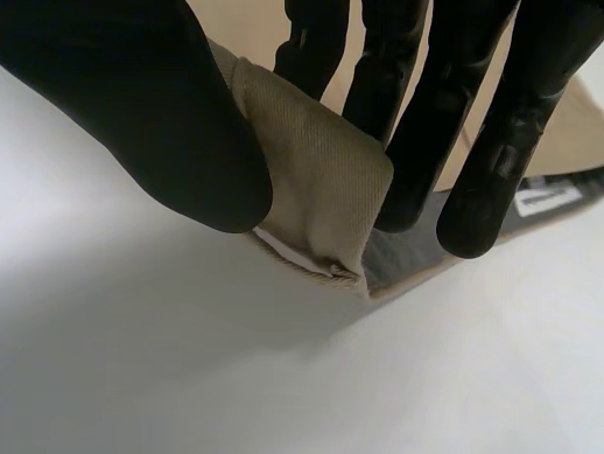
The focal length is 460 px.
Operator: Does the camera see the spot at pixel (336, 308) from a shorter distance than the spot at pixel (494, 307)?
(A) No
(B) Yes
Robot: B
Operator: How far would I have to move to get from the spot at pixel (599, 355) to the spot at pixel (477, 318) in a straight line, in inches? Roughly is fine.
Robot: 4 inches
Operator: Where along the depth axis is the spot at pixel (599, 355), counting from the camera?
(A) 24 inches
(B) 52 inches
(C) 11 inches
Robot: C
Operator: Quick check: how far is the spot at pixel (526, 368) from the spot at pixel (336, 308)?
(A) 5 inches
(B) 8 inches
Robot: A
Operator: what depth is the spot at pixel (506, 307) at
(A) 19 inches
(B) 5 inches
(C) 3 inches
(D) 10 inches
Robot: D
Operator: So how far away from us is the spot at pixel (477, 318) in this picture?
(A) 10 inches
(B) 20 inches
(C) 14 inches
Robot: A
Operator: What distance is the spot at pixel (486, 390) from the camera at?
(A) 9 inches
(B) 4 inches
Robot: A
